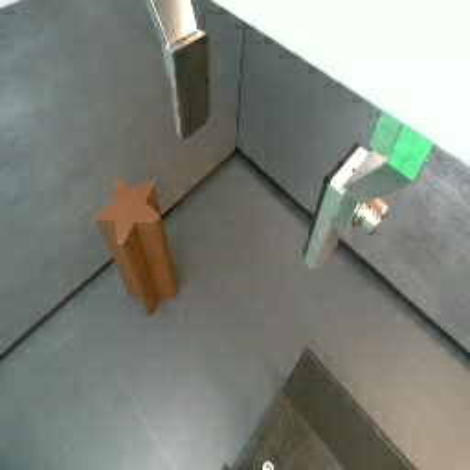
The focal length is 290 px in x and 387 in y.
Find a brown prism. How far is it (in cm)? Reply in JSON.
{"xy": [133, 228], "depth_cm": 23.3}
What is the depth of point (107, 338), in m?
0.294
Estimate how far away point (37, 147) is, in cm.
26.5
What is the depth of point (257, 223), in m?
0.360
